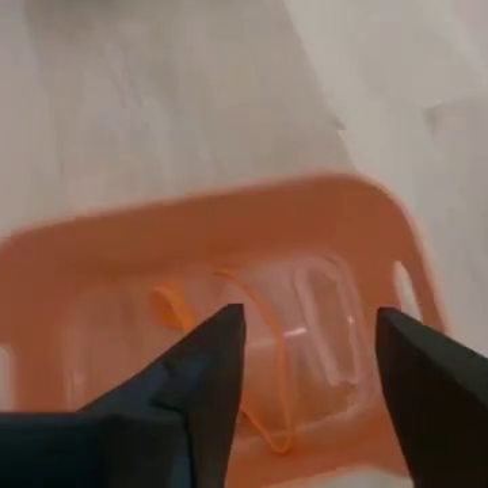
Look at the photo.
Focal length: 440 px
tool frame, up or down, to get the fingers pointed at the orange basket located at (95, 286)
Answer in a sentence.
In the gripper's frame, the vertical direction toward the orange basket located at (95, 286) is down.

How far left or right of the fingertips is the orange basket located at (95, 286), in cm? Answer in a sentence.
I need to move sideways to line up with the orange basket, and the move is 8.9 centimetres left.

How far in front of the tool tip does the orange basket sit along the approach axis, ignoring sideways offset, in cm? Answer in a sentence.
The forward offset of the orange basket from the gripper's fingertips along the gripper's axis is 7.9 centimetres.

